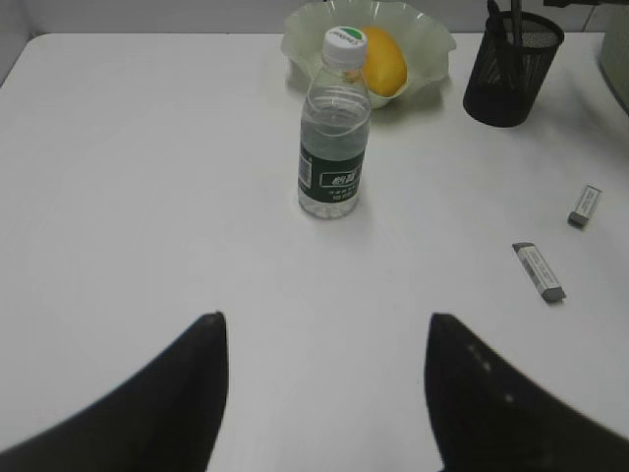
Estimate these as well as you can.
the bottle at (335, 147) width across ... 6 cm
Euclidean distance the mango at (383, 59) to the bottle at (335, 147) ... 21 cm
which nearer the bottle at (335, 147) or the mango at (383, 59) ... The bottle
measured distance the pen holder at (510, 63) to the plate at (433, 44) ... 12 cm
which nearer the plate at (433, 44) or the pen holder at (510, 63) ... The pen holder
